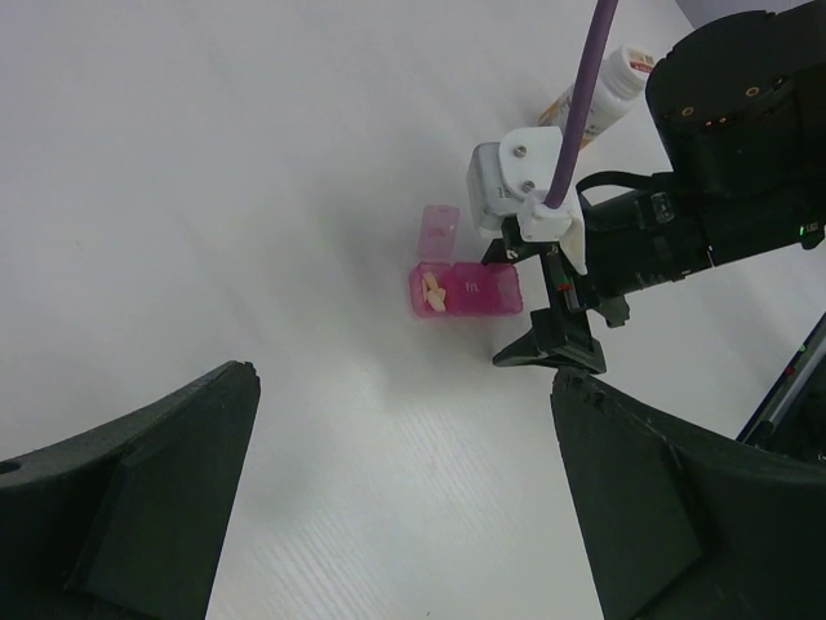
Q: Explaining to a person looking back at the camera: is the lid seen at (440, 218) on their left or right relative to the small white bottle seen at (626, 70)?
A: right
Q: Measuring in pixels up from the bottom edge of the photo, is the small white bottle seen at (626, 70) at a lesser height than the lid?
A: no
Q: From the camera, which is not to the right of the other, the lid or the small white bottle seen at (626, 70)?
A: the lid
